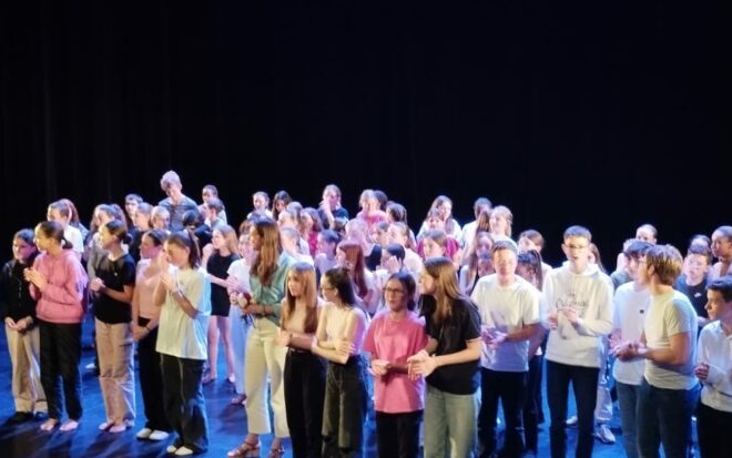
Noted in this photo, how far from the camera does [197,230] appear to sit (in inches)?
337

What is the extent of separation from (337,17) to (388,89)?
1266 millimetres

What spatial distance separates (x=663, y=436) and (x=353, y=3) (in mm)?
8366

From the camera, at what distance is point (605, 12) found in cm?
1006

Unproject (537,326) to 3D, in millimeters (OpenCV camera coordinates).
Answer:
(1063, 605, 5531)

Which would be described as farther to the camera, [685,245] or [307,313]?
[685,245]

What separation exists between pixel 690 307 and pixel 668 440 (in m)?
0.75

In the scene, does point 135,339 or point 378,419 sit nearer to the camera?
point 378,419

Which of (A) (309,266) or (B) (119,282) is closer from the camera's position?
(A) (309,266)

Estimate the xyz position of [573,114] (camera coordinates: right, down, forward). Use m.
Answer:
(2.43, -1.33, 10.45)

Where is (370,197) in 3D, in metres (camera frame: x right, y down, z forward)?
(0.05, -0.32, 9.29)

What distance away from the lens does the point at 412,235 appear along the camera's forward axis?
28.5ft

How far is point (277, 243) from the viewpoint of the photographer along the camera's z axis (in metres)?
6.18

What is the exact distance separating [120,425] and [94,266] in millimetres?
1276

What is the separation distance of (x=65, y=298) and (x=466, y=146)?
5.83m

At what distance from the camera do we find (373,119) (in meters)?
12.0

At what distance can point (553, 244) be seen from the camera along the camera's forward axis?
10.8 metres

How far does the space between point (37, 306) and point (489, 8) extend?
6425 millimetres

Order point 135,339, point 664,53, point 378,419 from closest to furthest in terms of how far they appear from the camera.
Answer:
point 378,419
point 135,339
point 664,53

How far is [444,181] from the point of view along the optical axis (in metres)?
11.5

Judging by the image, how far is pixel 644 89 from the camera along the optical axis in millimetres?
9901

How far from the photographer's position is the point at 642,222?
10.1 m

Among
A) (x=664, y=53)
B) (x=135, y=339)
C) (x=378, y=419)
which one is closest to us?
(x=378, y=419)
